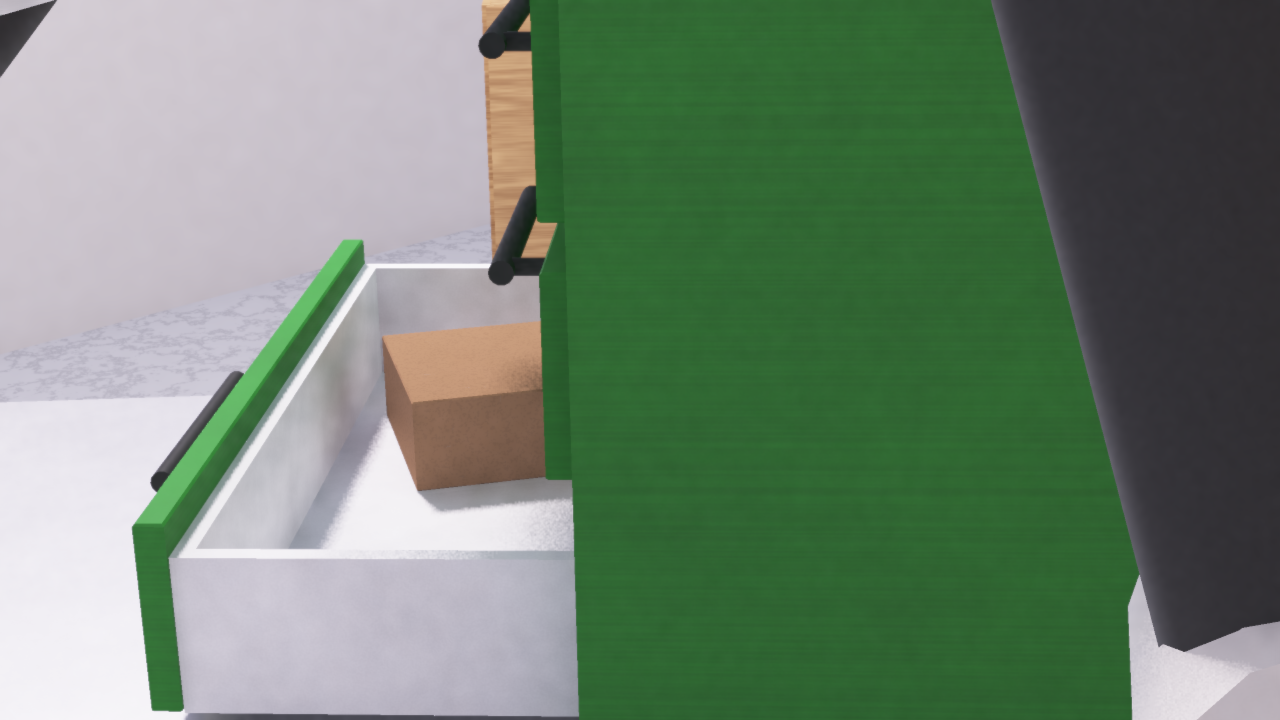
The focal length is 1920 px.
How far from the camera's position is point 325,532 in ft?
2.887

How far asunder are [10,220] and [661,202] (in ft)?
11.516

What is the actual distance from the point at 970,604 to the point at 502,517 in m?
0.285

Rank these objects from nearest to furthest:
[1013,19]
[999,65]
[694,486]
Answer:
[1013,19]
[999,65]
[694,486]

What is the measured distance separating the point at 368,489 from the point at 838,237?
1.214ft

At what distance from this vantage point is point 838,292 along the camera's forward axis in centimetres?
63.8

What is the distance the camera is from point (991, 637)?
0.676 metres

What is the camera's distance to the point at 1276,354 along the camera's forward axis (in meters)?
0.335

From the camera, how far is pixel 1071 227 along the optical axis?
13.87 inches

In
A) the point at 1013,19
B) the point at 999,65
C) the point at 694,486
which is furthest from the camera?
the point at 694,486

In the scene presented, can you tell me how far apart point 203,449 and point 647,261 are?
23.4cm

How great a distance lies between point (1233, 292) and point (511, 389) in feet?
2.018

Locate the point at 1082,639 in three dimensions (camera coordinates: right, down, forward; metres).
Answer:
(0.156, 0.098, 0.675)

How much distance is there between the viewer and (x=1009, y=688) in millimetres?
682

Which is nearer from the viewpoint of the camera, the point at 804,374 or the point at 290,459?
the point at 804,374

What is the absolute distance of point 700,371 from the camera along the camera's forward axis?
2.130ft

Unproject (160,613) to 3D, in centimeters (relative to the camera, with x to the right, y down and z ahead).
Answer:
(-17.8, 9.4, 71.3)

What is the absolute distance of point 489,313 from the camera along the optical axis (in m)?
1.080

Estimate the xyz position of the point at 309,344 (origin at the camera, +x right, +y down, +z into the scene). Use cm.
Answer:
(-16.3, -0.8, 94.3)

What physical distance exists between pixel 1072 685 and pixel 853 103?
0.225 metres

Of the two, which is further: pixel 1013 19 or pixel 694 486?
pixel 694 486

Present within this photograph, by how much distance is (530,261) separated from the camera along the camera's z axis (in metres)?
0.809

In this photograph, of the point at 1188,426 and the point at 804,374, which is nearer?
the point at 1188,426
